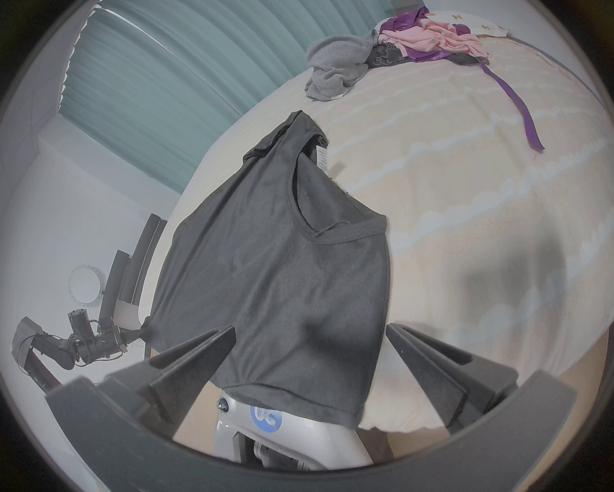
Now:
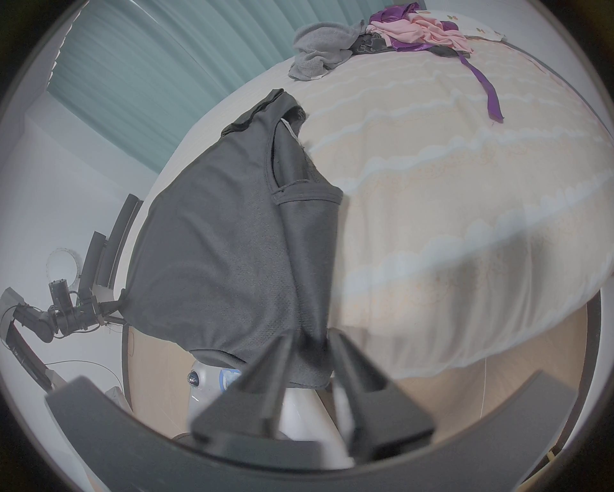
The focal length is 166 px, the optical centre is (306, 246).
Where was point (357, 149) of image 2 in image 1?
[406, 195]
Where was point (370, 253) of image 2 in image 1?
[430, 325]
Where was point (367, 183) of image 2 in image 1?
[423, 241]
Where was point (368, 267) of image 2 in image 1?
hidden
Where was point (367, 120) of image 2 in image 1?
[410, 156]
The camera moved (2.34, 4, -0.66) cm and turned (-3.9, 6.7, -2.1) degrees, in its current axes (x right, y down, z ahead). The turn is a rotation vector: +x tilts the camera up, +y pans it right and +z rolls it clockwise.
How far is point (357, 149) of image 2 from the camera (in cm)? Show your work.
In image 1: (406, 195)
Lens distortion: too large to triangulate
Depth by eye ~ 13.3 cm
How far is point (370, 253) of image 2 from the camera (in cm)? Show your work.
In image 1: (430, 325)
Lens distortion: too large to triangulate
Depth by eye ~ 9.8 cm
